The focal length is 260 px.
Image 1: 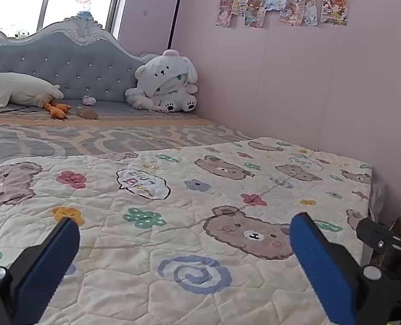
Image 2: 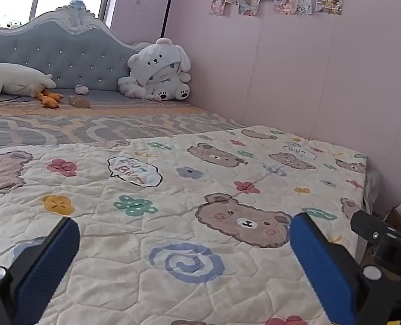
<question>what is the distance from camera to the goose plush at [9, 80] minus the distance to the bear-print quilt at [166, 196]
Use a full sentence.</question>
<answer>The difference in camera distance, the goose plush at [9, 80] minus the bear-print quilt at [166, 196], is 71 centimetres.</answer>
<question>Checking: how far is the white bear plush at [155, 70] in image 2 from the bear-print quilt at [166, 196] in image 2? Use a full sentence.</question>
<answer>As the crow flies, the white bear plush at [155, 70] in image 2 to the bear-print quilt at [166, 196] in image 2 is 188 centimetres.</answer>
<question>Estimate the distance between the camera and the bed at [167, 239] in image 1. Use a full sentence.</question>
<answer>In camera coordinates, the bed at [167, 239] in image 1 has a depth of 51 centimetres.</answer>
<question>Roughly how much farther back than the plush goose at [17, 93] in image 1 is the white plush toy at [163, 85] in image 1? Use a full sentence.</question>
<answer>Compared with the plush goose at [17, 93] in image 1, the white plush toy at [163, 85] in image 1 is farther from the lens by 91 centimetres.</answer>
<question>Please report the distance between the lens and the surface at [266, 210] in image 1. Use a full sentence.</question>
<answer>Relative to the camera, the surface at [266, 210] in image 1 sits at a depth of 74 centimetres.</answer>
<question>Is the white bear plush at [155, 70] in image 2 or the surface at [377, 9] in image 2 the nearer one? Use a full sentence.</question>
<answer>Of the surface at [377, 9] in image 2 and the white bear plush at [155, 70] in image 2, the one nearer the lens is the surface at [377, 9] in image 2.</answer>
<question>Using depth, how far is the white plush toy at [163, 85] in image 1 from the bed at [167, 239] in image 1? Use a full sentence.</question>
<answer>The vector from the white plush toy at [163, 85] in image 1 to the bed at [167, 239] in image 1 has a length of 202 centimetres.</answer>
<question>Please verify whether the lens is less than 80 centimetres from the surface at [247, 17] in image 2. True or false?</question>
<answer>false</answer>
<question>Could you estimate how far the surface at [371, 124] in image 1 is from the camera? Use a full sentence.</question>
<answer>The surface at [371, 124] in image 1 has a depth from the camera of 148 centimetres.</answer>
